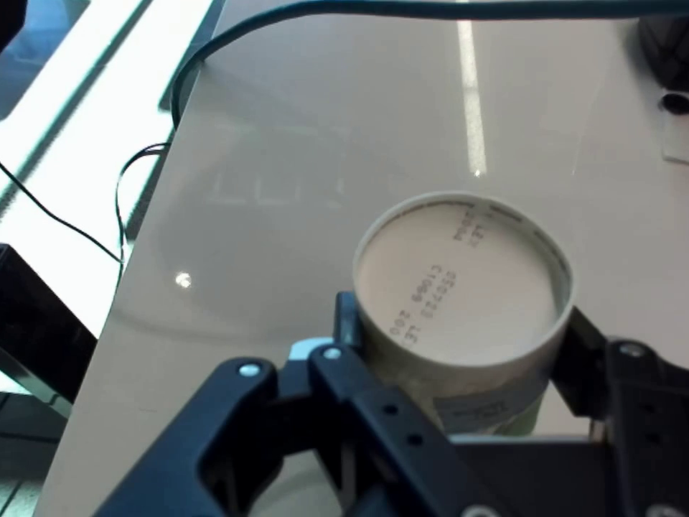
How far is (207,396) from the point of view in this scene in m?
0.108

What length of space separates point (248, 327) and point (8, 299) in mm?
457

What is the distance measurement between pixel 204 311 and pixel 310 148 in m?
0.141

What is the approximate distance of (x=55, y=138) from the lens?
1628mm

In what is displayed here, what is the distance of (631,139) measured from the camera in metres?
0.363

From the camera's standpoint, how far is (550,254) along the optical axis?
14.8cm

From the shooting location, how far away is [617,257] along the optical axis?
1.010ft

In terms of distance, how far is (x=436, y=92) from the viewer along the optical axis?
40.0 centimetres

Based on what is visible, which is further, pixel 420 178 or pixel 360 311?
pixel 420 178

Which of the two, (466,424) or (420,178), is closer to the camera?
(466,424)

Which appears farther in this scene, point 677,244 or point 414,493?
point 677,244

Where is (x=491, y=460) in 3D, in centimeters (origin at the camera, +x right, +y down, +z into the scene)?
(2.5, 3.5, 9.0)

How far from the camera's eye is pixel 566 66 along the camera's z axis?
1.350 ft

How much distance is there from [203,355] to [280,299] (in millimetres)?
51

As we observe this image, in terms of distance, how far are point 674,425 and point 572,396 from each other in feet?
0.160

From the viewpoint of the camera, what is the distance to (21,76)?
1.809 metres

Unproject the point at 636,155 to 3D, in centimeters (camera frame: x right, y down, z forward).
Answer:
(19.8, -7.0, 35.4)
